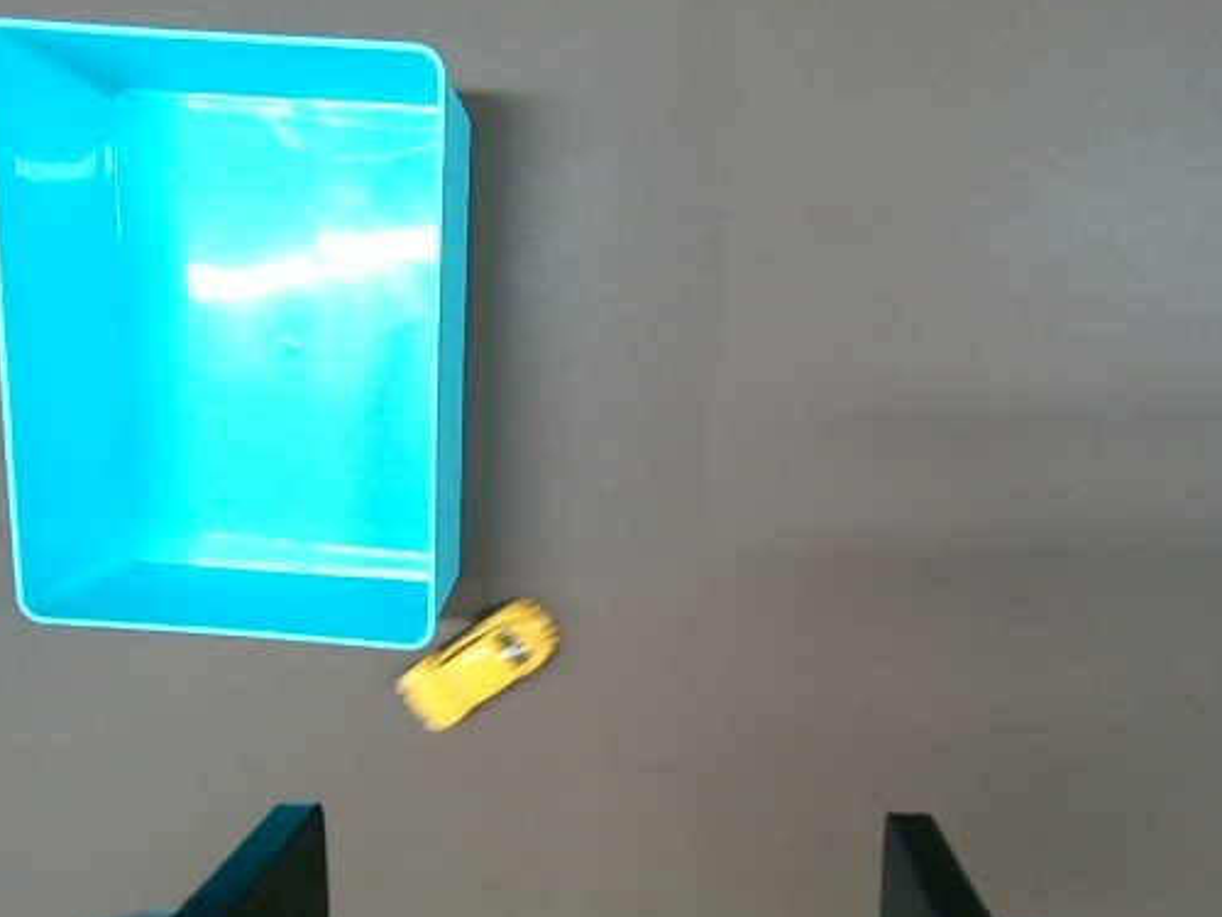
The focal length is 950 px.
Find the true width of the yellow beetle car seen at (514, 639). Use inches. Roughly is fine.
Approximately 2 in.
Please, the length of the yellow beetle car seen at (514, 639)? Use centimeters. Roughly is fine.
It measures roughly 11 cm.
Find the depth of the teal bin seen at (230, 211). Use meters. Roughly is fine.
It's about 0.58 m away.
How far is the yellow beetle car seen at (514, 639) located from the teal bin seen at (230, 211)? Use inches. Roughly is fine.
13 in
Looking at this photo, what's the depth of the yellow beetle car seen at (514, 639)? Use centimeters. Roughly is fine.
It's roughly 61 cm from the lens.
